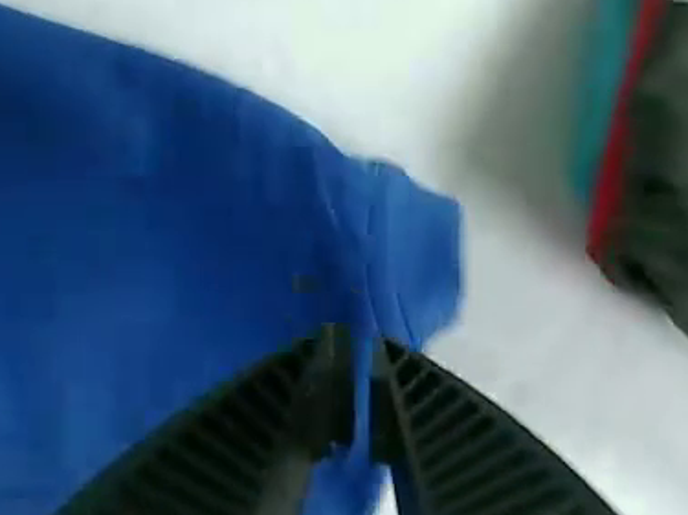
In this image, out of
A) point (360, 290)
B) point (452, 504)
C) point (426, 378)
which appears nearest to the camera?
point (452, 504)

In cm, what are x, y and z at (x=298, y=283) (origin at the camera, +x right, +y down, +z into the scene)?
(-1.3, 0.7, 23.5)

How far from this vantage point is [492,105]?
0.880 feet

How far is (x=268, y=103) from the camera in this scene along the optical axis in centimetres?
23.9

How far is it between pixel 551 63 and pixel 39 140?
0.530 ft

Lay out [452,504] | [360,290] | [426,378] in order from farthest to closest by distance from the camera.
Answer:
[360,290]
[426,378]
[452,504]

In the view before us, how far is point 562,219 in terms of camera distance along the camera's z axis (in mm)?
267

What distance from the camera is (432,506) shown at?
94 mm

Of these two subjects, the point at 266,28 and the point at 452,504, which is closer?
the point at 452,504

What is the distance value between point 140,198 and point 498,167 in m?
0.112

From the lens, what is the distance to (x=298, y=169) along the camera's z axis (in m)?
0.232

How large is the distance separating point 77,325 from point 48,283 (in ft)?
0.046

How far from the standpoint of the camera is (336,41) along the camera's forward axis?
26.3 centimetres

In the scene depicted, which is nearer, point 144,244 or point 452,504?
point 452,504

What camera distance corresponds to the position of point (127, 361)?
234mm

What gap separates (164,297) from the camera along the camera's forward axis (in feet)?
0.781

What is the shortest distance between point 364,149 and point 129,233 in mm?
75

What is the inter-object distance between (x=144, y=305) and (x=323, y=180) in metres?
0.061

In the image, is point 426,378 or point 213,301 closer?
point 426,378

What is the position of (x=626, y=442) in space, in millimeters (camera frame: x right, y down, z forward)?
(90, 59, 262)

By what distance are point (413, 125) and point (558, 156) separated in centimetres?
5.0

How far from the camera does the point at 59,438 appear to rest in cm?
22.9

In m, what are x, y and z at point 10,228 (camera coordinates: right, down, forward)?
(-0.091, -0.008, 0.235)
